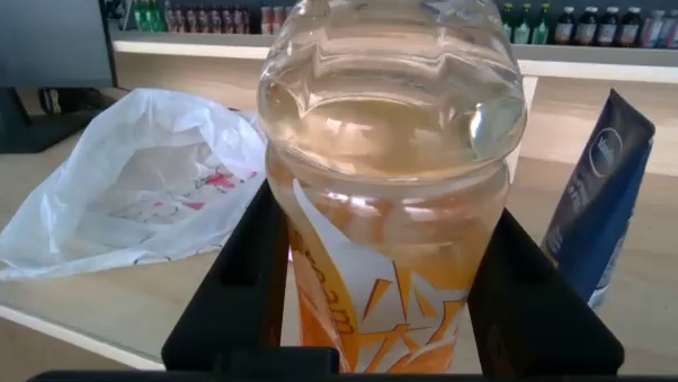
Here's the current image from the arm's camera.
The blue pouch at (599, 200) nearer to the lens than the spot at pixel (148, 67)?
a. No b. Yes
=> b.
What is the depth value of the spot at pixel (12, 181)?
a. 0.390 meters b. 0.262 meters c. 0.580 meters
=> c.
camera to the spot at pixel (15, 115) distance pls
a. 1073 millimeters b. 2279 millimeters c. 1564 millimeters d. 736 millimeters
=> d.
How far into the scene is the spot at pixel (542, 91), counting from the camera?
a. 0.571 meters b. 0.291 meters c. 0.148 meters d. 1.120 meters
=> a.
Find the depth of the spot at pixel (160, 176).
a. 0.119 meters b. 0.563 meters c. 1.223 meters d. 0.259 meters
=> b.
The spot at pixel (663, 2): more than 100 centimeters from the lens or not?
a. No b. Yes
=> b.
